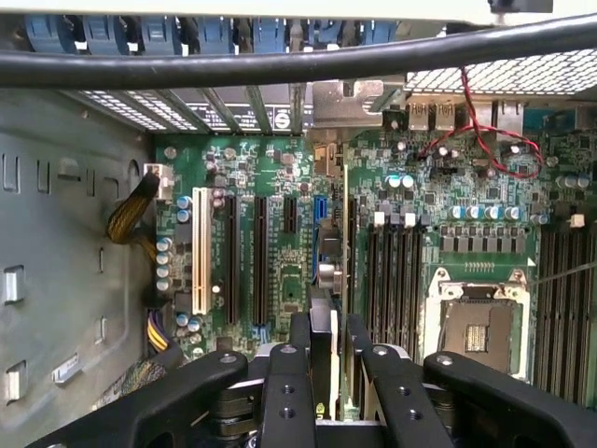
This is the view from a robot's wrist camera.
the spot at <457, 137> range from camera	25.4 centimetres
the motherboard at pixel <281, 225> camera range	26.0 centimetres
closest between the spot at <169, 308> and the spot at <438, 359>	The spot at <438, 359>
front-most of the spot at <410, 389>, the spot at <553, 200>	The spot at <410, 389>
line length the spot at <410, 389> to the motherboard at pixel <281, 225>	18.2 centimetres
